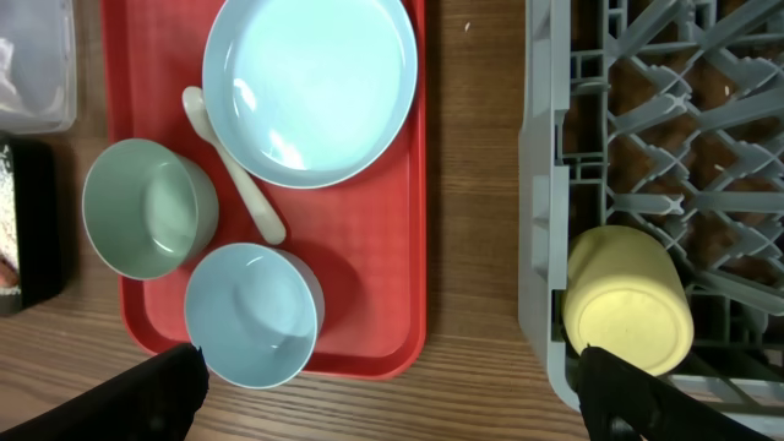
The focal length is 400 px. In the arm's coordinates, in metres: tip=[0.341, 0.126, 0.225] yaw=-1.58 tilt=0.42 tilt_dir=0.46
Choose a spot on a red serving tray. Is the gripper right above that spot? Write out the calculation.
Red serving tray: pixel (355, 221)
Where the gripper would land: (446, 246)
Offset right in the picture ≈ -0.076 m
Offset up in the picture ≈ 0.019 m
Picture right, in the arm's axes = (cos(yaw), sin(yaw)) = (cos(-1.58), sin(-1.58)) = (-0.009, -1.000)
Picture up, in the arm's axes = (-sin(yaw), cos(yaw)) = (1.000, -0.009)
Move = offset right × picture right + offset up × picture up = -0.076 × (-0.009, -1.000) + 0.019 × (1.000, -0.009) = (0.020, 0.076) m
New position = tip + move = (0.341, 0.126) + (0.020, 0.076) = (0.361, 0.202) m
Distance to move = √(0.020² + 0.076²) = 0.079 m
Lined up (within 0.02 m)? 0.079 ≥ 0.02, so no
